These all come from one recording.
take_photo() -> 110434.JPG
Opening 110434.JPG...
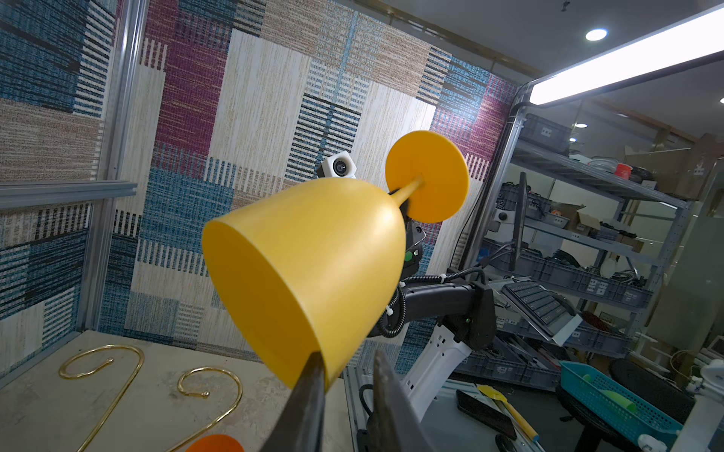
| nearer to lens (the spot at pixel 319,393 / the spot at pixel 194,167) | spot at pixel 319,393 |
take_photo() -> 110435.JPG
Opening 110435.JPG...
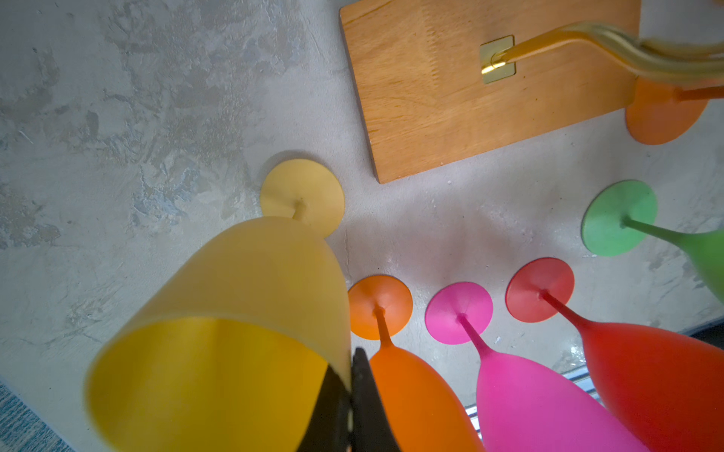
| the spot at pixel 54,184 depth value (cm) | 22 |
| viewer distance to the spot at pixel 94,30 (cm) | 19 |
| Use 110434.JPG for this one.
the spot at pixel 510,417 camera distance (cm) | 81 |
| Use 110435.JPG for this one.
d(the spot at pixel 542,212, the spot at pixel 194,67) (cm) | 33 |
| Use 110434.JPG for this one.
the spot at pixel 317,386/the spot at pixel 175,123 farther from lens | spot at pixel 175,123 |
